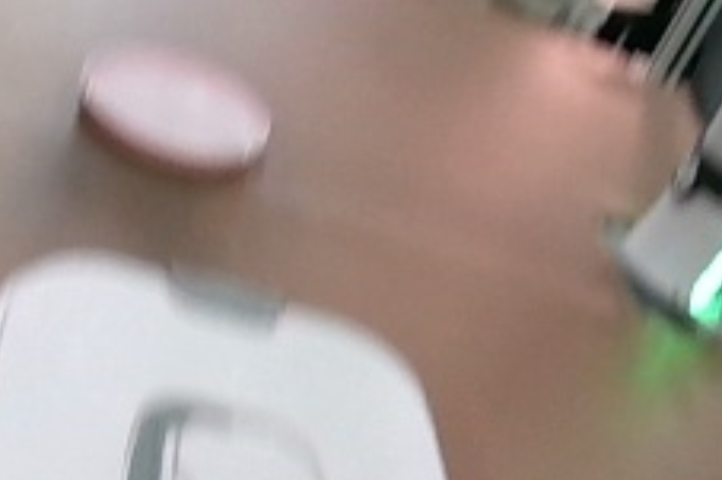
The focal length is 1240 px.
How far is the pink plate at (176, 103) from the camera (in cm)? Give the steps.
Physical size ≈ 18.1 cm
Opposite edges: (80, 85), (269, 142)
Apparent size = √((269 - 80)² + (142 - 85)²) = 197 px
Distance from the camera = focal length × physical size / apparent size = 1240 × 18.1 / 197 = 113.9 cm
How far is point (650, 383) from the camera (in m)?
1.109
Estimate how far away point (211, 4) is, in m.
1.470
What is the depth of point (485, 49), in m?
1.706
